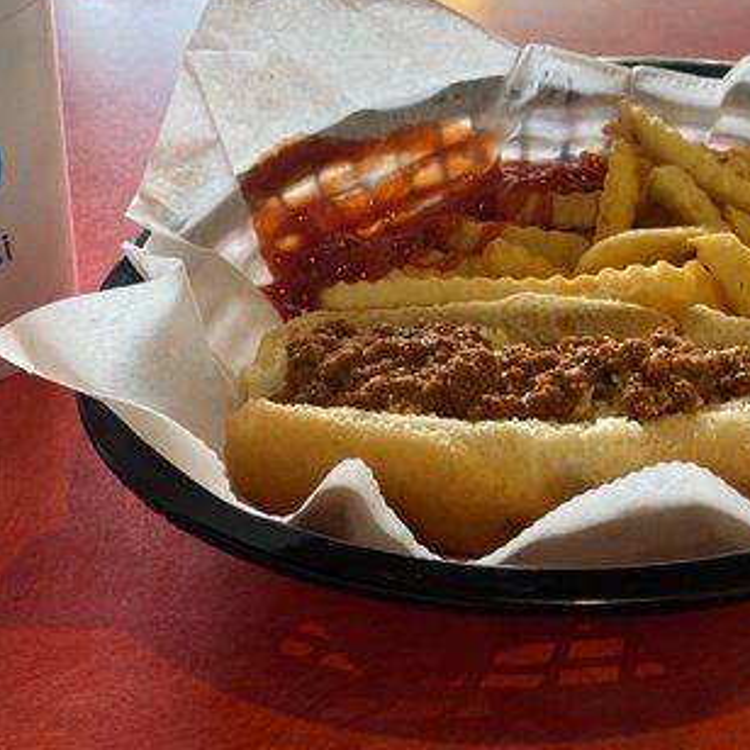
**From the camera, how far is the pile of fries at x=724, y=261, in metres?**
Approximately 0.46 m.

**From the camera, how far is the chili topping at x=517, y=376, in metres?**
Approximately 0.43 m.

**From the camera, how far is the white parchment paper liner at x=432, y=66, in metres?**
Approximately 0.53 m.

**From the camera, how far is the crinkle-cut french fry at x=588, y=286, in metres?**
Approximately 0.46 m.

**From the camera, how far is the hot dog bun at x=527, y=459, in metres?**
Approximately 0.41 m.

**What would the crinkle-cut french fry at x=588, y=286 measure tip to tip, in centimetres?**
That's around 10 cm.

